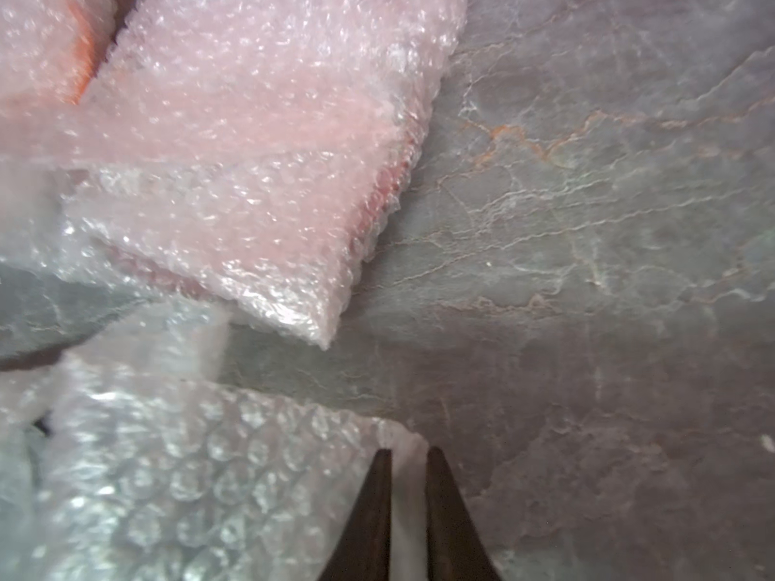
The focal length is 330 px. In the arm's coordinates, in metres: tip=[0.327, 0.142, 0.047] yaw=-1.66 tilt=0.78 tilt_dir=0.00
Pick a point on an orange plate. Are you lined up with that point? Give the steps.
Orange plate: pixel (85, 75)
Going straight down, the gripper lands at: (413, 450)
Gap right in the image ~ -0.159 m
Gap up in the image ~ 0.156 m
Image right, in the arm's axes = (cos(yaw), sin(yaw)) = (cos(-1.66), sin(-1.66)) = (-0.089, -0.996)
Image up, in the arm's axes = (-sin(yaw), cos(yaw)) = (0.996, -0.089)
Move = gap right * image right + gap up * image up = -0.159 * (-0.089, -0.996) + 0.156 * (0.996, -0.089) = (0.170, 0.144) m
Target = tip + move = (0.327, 0.142) + (0.170, 0.144) = (0.497, 0.286) m
Length of the move = sqrt(0.170**2 + 0.144**2) = 0.223 m
Lined up (within 0.02 m)? 0.223 >= 0.02, so no
